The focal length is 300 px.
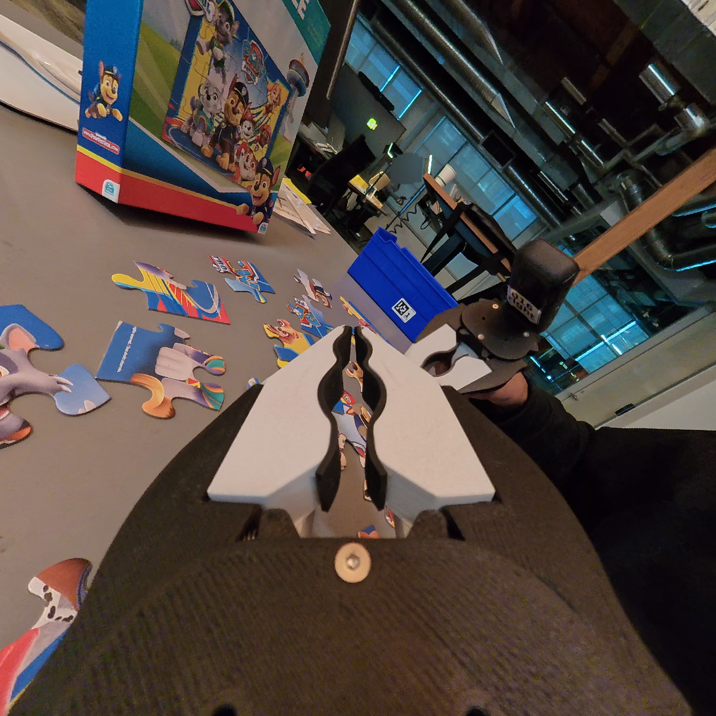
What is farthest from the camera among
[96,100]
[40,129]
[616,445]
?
[616,445]

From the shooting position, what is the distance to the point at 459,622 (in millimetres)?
44

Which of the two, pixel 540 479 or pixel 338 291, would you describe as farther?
pixel 338 291

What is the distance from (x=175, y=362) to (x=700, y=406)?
347.8 cm

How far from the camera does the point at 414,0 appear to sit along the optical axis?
4173 mm

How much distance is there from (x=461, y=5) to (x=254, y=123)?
5.236 meters

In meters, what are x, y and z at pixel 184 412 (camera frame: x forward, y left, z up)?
(0.160, 0.092, -0.029)

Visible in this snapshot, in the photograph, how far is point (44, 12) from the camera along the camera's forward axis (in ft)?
6.717

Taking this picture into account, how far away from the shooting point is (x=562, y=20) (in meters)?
3.024

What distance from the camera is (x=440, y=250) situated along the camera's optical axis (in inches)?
70.32

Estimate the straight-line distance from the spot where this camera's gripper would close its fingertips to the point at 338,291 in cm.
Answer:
34.1

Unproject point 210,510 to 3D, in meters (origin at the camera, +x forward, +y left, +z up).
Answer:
(0.061, 0.030, -0.031)

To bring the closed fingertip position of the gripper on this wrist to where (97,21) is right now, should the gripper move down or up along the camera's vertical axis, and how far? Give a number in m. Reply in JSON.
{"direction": "up", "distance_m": 0.183}

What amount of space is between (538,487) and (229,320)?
228 millimetres

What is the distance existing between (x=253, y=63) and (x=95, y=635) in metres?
0.350

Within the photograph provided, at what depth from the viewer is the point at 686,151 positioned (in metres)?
2.730

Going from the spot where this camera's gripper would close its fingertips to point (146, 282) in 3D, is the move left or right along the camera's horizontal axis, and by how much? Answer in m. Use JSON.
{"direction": "left", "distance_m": 0.140}

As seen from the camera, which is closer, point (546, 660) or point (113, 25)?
point (546, 660)

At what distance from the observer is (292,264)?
41.2 cm

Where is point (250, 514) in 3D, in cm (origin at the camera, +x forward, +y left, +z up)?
(6.1, 2.2, -3.2)

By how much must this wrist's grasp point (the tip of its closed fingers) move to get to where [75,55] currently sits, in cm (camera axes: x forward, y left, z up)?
(19.7, 32.9, 33.8)

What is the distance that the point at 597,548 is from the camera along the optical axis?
295 millimetres

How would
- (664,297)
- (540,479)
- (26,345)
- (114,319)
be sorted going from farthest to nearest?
(664,297), (114,319), (26,345), (540,479)

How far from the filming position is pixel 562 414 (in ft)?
1.276

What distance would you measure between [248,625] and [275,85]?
0.375 metres

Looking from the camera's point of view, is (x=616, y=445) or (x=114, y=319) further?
(x=616, y=445)

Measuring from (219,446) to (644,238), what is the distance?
4.435 m
